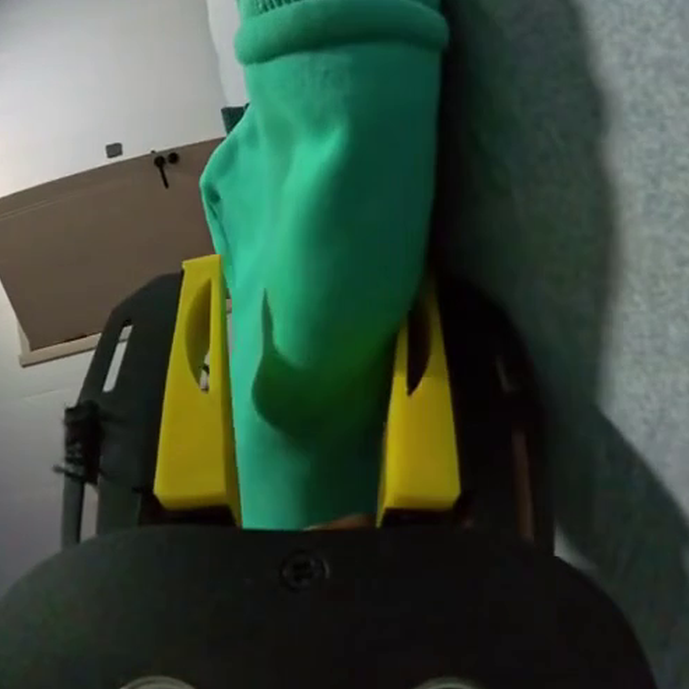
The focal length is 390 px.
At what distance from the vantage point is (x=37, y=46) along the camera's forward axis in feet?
5.79

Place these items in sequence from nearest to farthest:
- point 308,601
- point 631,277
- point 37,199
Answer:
point 308,601
point 631,277
point 37,199

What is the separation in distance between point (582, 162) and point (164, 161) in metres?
1.99

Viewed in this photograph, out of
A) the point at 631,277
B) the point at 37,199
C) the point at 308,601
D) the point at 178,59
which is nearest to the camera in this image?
the point at 308,601

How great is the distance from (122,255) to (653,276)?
2125mm

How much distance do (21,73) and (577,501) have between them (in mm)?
3511

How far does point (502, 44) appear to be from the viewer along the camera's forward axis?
77 mm

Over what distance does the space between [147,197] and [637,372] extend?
2.04 metres

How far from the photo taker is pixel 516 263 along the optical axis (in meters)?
0.11

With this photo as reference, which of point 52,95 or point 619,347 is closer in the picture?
point 619,347

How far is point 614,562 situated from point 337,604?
10.4cm

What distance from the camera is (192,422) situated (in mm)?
74

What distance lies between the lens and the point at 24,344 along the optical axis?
5.804 feet

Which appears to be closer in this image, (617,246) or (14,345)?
(617,246)

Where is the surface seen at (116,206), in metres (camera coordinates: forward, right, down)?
(1.645, -1.131, -0.654)

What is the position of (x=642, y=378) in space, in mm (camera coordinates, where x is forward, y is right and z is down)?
(78, 70, 11)

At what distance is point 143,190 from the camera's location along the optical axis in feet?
5.43

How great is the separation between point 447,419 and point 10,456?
8.823 ft

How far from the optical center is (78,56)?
6.111ft

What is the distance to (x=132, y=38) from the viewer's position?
6.343 ft

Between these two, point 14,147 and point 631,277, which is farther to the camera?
point 14,147

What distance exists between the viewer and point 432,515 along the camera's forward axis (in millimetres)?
70

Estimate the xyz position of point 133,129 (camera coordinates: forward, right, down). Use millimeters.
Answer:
(1991, -1338, -1324)
